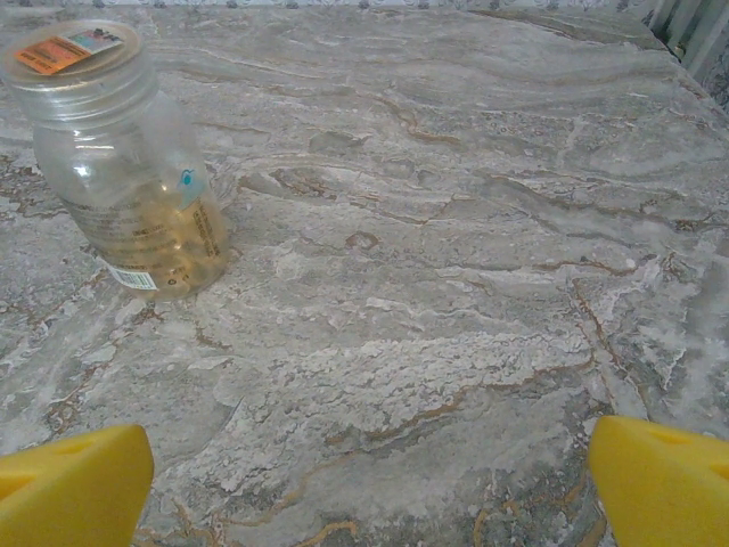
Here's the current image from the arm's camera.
[request] Camera-wise, the point at <710, 112> or the point at <414, 41>, which is closer?
[reply] the point at <710, 112>
[request] Which of these two is further from the camera: the point at <334, 154>, the point at <695, 260>?
[reply] the point at <334, 154>
[request] Work out how far the point at <695, 260> is from the point at <523, 411>. A rough figure will do. Write numbers in words.
[reply] one hundred twenty-one millimetres
[request] Based on this photo, what's the distance between the point at <586, 375> and the point at <414, 41>? A rough figure will do. Write numbers in words.
[reply] two hundred seventy-nine millimetres
[request] How far into the scene is the point at <586, 375>, counting from the camera? A rough figure will do. Write numbers in words.
[reply] one hundred sixty-nine millimetres
[request] Is the point at <523, 411> less than 100 millimetres out from the lens? Reply YES or NO.
[reply] NO
